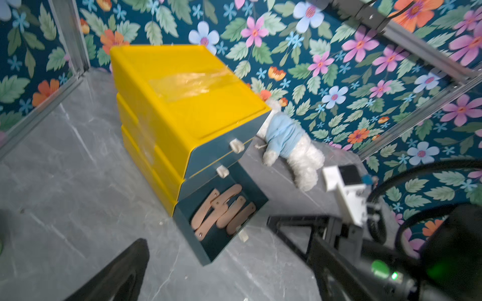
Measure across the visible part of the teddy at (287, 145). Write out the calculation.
True span: about 15.7 cm
Edges: (267, 165), (304, 130)
Span in pixels = sqrt((304 - 267)^2 + (165 - 130)^2) = 51 px
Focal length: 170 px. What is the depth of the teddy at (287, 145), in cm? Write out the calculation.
Depth = focal length * true span / span in pixels = 170 * 15.7 / 51 = 52.3 cm
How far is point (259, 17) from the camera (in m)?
0.460
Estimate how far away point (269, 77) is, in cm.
58.1
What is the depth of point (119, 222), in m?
0.316
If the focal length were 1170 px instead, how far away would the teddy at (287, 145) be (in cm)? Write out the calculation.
Depth = focal length * true span / span in pixels = 1170 * 15.7 / 51 = 360.2 cm
